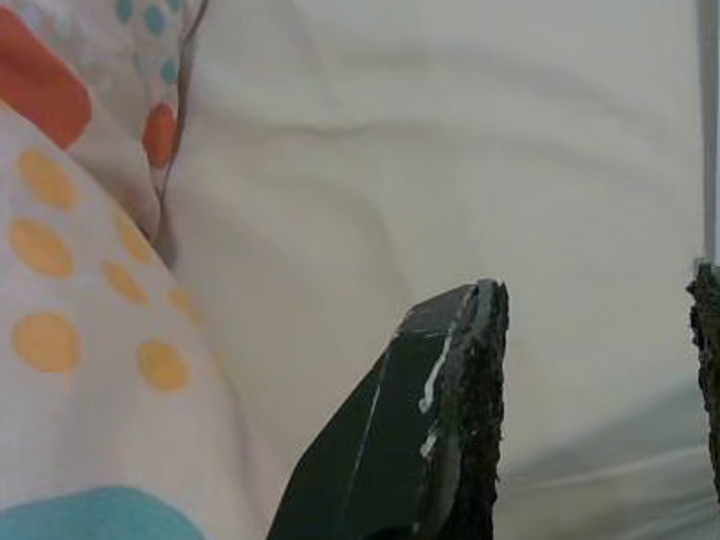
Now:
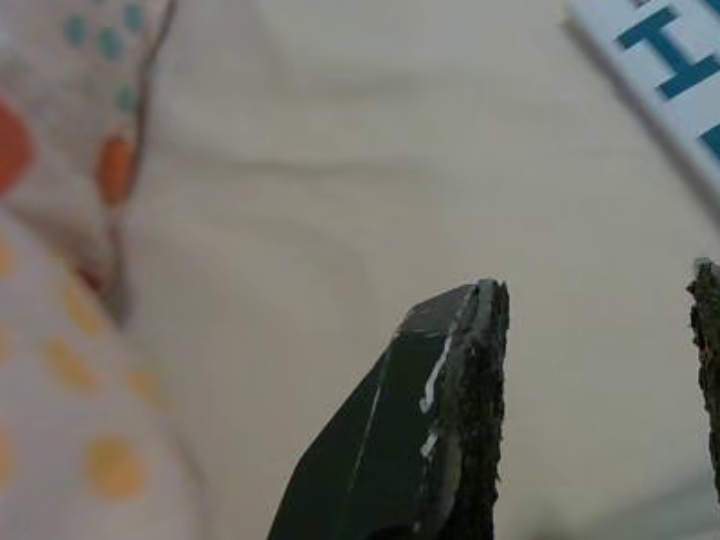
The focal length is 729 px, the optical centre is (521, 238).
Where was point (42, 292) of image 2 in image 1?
[103, 228]
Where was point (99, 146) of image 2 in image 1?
[146, 114]
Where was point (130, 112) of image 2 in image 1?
[173, 83]
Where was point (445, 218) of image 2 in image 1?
[457, 176]
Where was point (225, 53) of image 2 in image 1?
[259, 29]
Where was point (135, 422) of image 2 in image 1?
[183, 338]
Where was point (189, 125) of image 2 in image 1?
[226, 95]
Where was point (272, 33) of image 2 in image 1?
[302, 10]
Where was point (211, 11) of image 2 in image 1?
out of view
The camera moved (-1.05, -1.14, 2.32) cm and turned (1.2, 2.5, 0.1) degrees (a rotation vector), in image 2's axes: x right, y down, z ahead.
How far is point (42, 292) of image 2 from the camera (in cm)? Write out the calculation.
Same point in image 1: (103, 228)
Lens distortion: small
Corrected for the turn = (103, 228) rotated by (-1.2, -2.5, -0.1) degrees = (60, 244)
Parallax in y = 244 - 292 = -48 px
Pixels from centre = 244 - 238 = 6 px
Depth = (focal length × move down - pixels from centre × move ahead) / parallax = (729 × (-1.14) - 6 × 2.32) / (-48) = (-831.06 - 13.92) / (-48) = -844.98 / (-48) = 17.6 cm
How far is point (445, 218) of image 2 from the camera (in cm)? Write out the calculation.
Same point in image 1: (457, 176)
Lens distortion: small
Corrected for the turn = (457, 176) rotated by (-1.2, -2.5, -0.1) degrees = (425, 191)
Parallax in y = 191 - 218 = -27 px
Pixels from centre = 191 - 238 = -47 px
Depth = (focal length × move down - pixels from centre × move ahead) / parallax = (729 × (-1.14) - (-47) × 2.32) / (-27) = (-831.06 - (-109.04)) / (-27) = -722.02 / (-27) = 26.7 cm
